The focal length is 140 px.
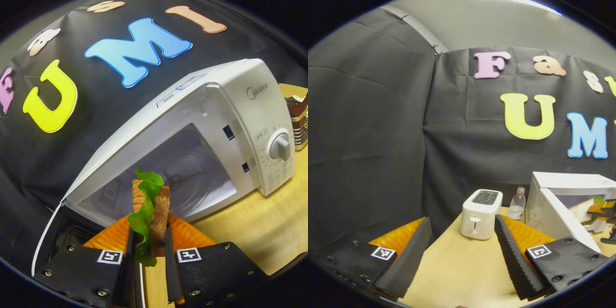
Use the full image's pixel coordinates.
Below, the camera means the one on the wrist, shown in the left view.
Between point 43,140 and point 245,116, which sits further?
point 43,140

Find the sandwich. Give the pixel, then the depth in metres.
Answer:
(150, 214), 0.113 metres

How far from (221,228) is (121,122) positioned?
468mm

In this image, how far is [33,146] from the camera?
50.3cm

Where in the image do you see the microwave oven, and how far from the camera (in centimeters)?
(215, 107), 12.8 centimeters

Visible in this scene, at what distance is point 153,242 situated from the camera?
0.318 feet

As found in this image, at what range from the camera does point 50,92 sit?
15.94 inches

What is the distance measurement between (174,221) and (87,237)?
19.6 centimetres

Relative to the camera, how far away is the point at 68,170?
559 millimetres

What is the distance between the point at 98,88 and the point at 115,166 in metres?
0.415

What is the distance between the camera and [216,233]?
0.203 meters

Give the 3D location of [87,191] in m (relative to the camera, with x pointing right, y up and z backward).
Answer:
(-0.106, -0.067, -0.193)

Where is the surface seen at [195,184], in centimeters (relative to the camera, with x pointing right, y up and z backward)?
(9.4, -8.0, -29.6)

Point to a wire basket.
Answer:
[301, 122]

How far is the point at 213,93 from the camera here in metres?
0.117

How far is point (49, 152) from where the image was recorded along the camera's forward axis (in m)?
0.520

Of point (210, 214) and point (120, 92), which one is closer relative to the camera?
point (210, 214)

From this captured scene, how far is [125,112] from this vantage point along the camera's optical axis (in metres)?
0.462

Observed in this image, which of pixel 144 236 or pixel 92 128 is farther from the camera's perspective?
pixel 92 128

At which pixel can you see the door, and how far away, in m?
(53,239), 0.126 m

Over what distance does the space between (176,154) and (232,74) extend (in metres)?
0.336
